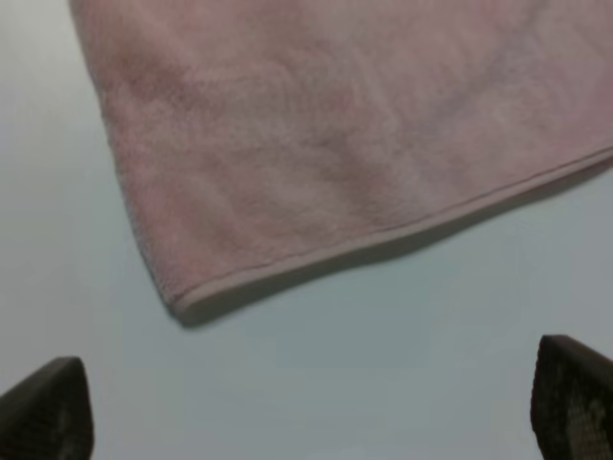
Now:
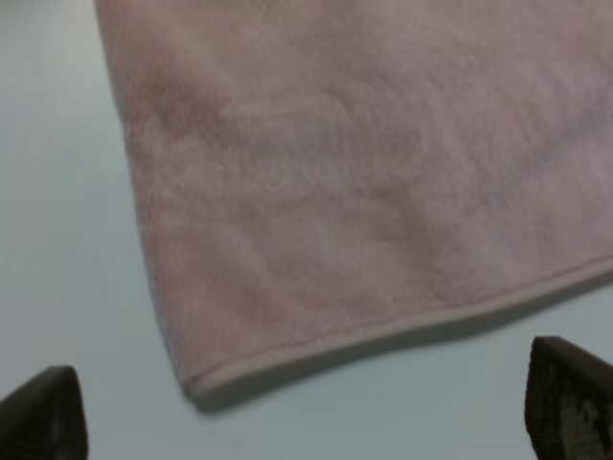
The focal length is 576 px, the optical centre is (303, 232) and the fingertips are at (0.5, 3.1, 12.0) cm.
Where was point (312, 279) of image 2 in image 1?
[270, 214]
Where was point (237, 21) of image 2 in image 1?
[191, 1]
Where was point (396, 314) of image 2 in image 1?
[341, 239]
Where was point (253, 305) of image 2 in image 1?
[222, 236]
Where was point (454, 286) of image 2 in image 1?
[387, 213]
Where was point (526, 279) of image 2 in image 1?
[444, 205]
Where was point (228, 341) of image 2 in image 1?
[203, 266]
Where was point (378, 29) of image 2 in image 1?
[314, 6]
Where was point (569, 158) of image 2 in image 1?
[476, 107]
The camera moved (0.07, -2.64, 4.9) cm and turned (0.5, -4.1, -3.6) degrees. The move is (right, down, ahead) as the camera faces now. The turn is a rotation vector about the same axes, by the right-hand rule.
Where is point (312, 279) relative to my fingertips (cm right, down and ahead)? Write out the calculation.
In image 1: (270, 214)
Lens distortion: small
With the camera's turn undone = (270, 214) rotated by (-0.5, 4.1, 3.6) degrees = (312, 218)
Shift in y = 218 - 279 = -61 px
Pixels from centre = 218 - 232 = -14 px
Depth = (focal length · move down - pixels from centre · move ahead) / shift = (576 · (-2.64) - (-14) · 4.9) / (-61) = (-1520.64 - (-68.6)) / (-61) = -1452.04 / (-61) = 23.8 cm
Right of the camera = (x - centre x) · depth / focal length = (312 - 303) · 23.8 / 576 = 0.4 cm
Down from the camera = (y - centre y) · depth / focal length = (279 - 232) · 23.8 / 576 = 1.9 cm
Offset = (right, down, depth) - fingertips = (0.4, 1.9, 23.8) - (0.5, 3.1, 12.0) = (-0.1, -1.2, 11.8) cm
Between the fingers? no
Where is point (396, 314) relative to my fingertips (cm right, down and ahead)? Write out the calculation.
In image 1: (341, 239)
Lens distortion: small
With the camera's turn undone = (341, 239) rotated by (-0.5, 4.1, 3.6) degrees = (382, 248)
Shift in y = 248 - 314 = -66 px
Pixels from centre = 248 - 232 = 16 px
Depth = (focal length · move down - pixels from centre · move ahead) / shift = (576 · (-2.64) - 16 · 4.9) / (-66) = (-1520.64 - 78.4) / (-66) = -1599.04 / (-66) = 24.2 cm
Right of the camera = (x - centre x) · depth / focal length = (396 - 303) · 24.2 / 576 = 3.9 cm
Down from the camera = (y - centre y) · depth / focal length = (314 - 232) · 24.2 / 576 = 3.4 cm
Offset = (right, down, depth) - fingertips = (3.9, 3.4, 24.2) - (0.5, 3.1, 12.0) = (3.4, 0.3, 12.2) cm
Between the fingers? no
